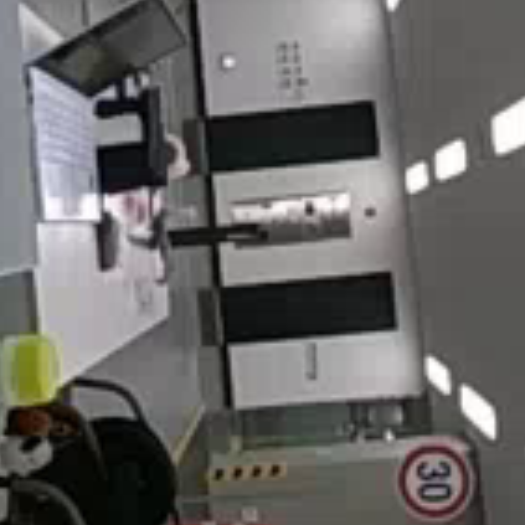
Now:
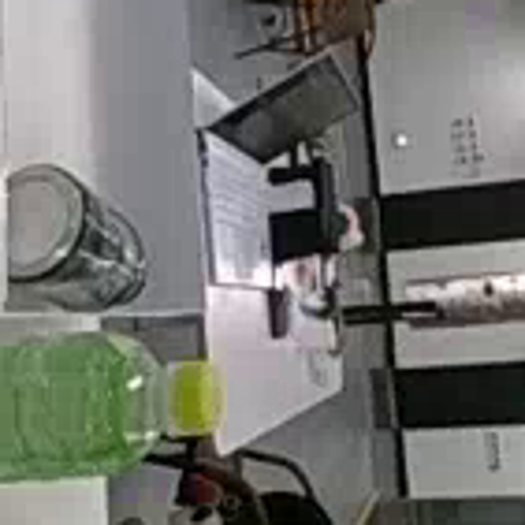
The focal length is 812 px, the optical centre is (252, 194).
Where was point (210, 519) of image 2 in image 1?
[40, 447]
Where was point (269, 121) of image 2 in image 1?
[97, 54]
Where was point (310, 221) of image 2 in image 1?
[138, 155]
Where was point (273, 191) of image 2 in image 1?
[100, 124]
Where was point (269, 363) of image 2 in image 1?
[98, 295]
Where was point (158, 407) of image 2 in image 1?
out of view
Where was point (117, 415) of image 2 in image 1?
out of view
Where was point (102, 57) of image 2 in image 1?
out of view
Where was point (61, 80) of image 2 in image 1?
out of view
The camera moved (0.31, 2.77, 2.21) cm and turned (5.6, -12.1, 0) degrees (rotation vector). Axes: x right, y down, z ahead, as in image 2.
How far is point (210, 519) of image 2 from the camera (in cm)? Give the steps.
Same point in image 1: (40, 447)
Lens distortion: small
With the camera's turn undone = (40, 447) rotated by (-5.6, 12.1, 0) degrees = (212, 527)
Parallax in y = 527 - 519 = 8 px, too small to triangulate
Depth by eye ≈ 166.3 cm
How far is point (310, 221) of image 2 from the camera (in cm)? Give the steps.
Same point in image 1: (138, 155)
Lens distortion: small
With the camera's turn undone = (138, 155) rotated by (-5.6, 12.1, 0) degrees = (310, 235)
Parallax in y = 235 - 221 = 14 px
Pixels from centre = 235 - 194 = 41 px
Depth = (focal length × move down - pixels from centre × move ahead) / parallax = (812 × 2.77 - 41 × 2.21) / 14 = (2249.24 - 90.61) / 14 = 2158.63 / 14 = 154.2 cm
